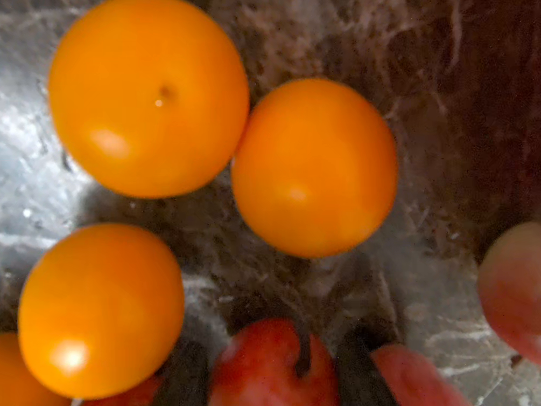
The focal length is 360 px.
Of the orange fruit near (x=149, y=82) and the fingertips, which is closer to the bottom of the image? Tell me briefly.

The fingertips are closer to the bottom edge than the orange fruit near (x=149, y=82).

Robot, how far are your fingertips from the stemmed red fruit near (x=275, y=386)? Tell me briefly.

My estimate: 0.012 m.

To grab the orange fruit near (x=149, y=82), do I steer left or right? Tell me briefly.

My answer: left.

